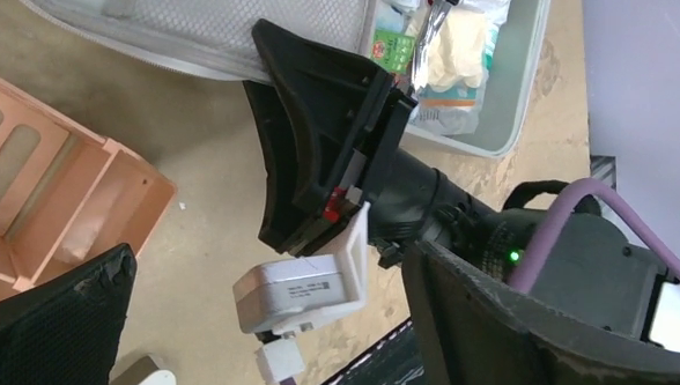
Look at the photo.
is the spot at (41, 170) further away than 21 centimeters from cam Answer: yes
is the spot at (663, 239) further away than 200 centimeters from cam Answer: no
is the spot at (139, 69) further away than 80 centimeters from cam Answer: no
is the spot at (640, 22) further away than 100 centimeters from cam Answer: no
